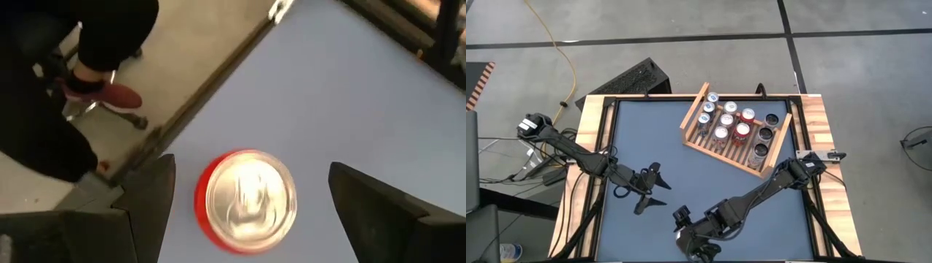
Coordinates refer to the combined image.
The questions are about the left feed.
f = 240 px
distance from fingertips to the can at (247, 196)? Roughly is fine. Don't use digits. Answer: three centimetres
